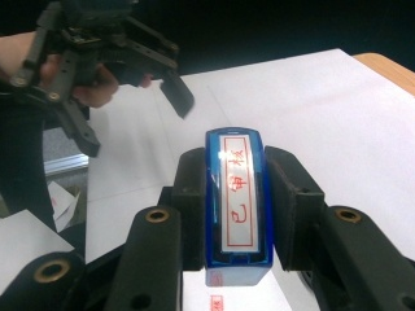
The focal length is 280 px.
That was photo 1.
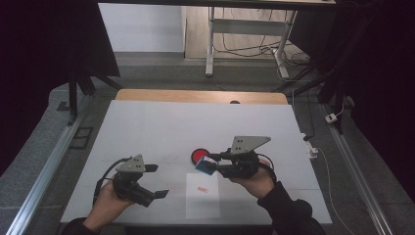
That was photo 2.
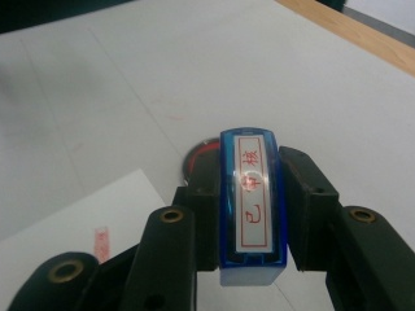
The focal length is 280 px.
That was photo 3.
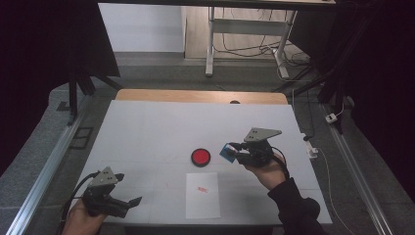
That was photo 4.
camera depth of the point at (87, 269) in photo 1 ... 6.5 centimetres
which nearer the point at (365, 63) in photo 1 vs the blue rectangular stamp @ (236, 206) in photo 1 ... the blue rectangular stamp @ (236, 206) in photo 1
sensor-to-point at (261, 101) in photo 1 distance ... 44.9 centimetres
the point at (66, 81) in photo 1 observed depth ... 20.1 centimetres
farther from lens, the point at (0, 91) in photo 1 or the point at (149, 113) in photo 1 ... the point at (149, 113) in photo 1
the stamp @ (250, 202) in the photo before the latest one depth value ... 8.3 centimetres
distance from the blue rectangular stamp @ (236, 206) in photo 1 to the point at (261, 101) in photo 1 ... 38.6 centimetres
